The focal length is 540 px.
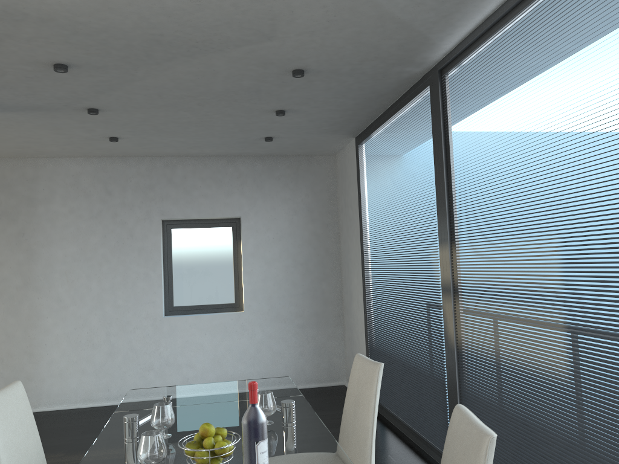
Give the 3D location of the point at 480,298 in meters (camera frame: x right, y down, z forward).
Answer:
(1.00, 0.39, 3.12)

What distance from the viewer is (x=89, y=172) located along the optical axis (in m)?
5.90

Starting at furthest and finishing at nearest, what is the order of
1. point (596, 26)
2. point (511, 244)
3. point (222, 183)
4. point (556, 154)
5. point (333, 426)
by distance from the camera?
point (222, 183), point (333, 426), point (511, 244), point (556, 154), point (596, 26)

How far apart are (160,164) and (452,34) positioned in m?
3.89

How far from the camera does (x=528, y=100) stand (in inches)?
102

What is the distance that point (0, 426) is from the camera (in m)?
2.07

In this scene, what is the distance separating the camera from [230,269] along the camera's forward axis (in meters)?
6.32

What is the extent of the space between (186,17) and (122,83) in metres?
1.12

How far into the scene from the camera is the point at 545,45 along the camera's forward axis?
2.45 meters

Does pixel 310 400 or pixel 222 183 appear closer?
pixel 310 400

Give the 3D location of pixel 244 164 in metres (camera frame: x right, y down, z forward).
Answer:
(-0.75, -0.79, 6.22)

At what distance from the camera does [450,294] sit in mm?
3448

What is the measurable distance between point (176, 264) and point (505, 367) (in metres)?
4.23

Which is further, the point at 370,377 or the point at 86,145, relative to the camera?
the point at 86,145

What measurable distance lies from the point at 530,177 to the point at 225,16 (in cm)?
172

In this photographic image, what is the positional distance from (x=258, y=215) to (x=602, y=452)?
180 inches

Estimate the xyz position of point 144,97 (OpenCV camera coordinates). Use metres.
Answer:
(-1.22, -0.99, 3.96)

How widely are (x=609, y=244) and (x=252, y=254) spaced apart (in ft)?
14.6

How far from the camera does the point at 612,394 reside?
2083 millimetres

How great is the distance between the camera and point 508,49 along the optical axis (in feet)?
9.04

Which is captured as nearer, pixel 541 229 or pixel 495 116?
pixel 541 229

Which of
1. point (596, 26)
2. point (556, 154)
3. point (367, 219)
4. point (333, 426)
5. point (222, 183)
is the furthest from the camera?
point (222, 183)

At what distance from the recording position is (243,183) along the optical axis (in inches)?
244
